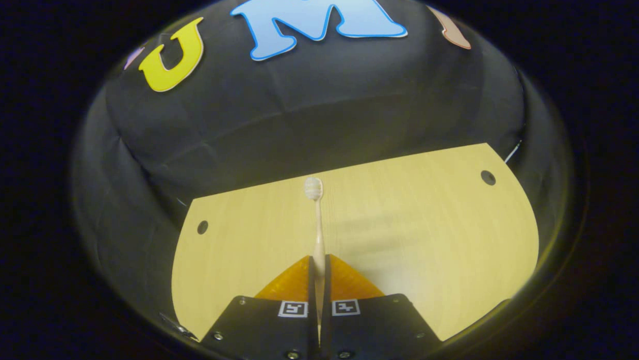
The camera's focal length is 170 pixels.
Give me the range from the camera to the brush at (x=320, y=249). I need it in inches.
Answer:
5.7in
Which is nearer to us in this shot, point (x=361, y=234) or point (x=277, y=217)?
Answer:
Point (x=361, y=234)
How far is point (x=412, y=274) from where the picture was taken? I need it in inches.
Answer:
8.8in
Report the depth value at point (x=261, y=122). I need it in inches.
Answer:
16.0in
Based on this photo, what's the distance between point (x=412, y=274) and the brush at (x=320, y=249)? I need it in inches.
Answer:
8.9in
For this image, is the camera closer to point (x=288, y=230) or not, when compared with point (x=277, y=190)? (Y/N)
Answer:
Y
